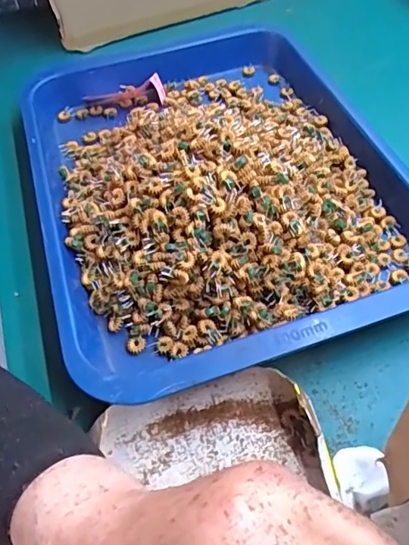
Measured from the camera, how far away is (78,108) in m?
0.524

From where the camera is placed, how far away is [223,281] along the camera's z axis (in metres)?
0.347

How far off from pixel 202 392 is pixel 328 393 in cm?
8.5

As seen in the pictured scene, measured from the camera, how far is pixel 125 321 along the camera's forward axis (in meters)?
0.368

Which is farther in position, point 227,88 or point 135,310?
point 227,88

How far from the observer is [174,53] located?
0.534m

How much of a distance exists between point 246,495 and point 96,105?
460mm

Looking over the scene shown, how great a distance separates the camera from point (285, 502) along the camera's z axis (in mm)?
157

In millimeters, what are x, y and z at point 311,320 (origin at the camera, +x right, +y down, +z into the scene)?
(70, 31, 326)

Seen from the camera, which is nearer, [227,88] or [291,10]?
[227,88]

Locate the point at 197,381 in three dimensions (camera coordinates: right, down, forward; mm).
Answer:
(-4, 67, 309)

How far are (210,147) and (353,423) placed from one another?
0.213 m

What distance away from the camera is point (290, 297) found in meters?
0.358

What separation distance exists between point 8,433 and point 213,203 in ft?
0.610

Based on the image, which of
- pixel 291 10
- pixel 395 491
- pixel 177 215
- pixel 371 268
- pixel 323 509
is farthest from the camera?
pixel 291 10

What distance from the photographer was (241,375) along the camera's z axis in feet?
1.101

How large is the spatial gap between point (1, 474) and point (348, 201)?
31.5 cm

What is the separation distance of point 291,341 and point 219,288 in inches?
2.48

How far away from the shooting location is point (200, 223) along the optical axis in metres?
0.342

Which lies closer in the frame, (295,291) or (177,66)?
(295,291)

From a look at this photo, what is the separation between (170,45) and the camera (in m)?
0.532

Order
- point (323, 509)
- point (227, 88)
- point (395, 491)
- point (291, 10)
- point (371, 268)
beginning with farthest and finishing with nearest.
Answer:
1. point (291, 10)
2. point (227, 88)
3. point (371, 268)
4. point (395, 491)
5. point (323, 509)

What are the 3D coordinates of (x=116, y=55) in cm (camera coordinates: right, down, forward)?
(-9.4, -23.2, 53.7)
